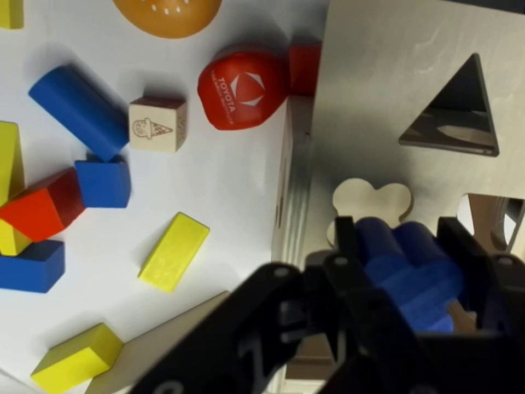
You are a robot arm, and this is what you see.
[request] If pixels are streamed from the bottom row upward, does the orange dome arrive before the yellow block at [169, 259]?
[reply] No
[request] Does the right side of the frame lie nearer to the orange dome than the left side does?
[reply] No
[request] Which way must the camera pan, left or right, for the orange dome to leave the frame without ever passing the middle?
[reply] Right
